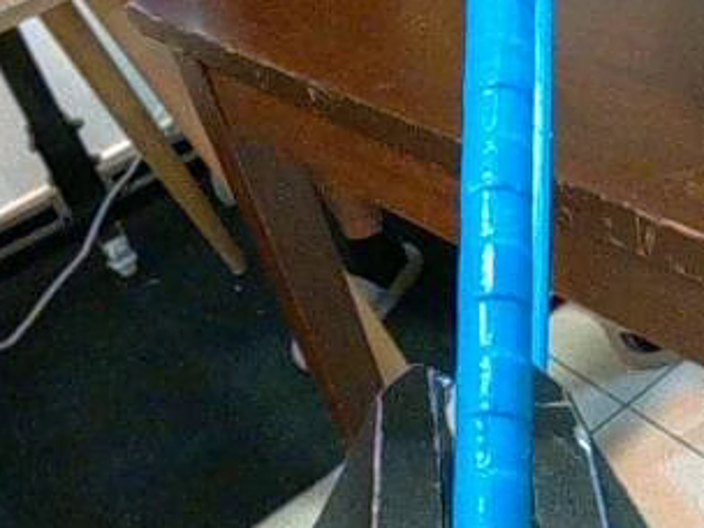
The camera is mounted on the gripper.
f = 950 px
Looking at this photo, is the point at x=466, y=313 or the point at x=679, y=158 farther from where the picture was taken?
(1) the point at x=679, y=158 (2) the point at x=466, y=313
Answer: 1
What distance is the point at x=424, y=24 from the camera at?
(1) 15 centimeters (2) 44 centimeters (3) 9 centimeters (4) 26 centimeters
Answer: 2
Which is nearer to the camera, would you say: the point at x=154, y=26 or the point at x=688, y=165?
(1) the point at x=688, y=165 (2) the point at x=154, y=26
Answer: 1
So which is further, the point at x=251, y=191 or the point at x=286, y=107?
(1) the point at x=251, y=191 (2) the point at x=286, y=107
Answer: 1
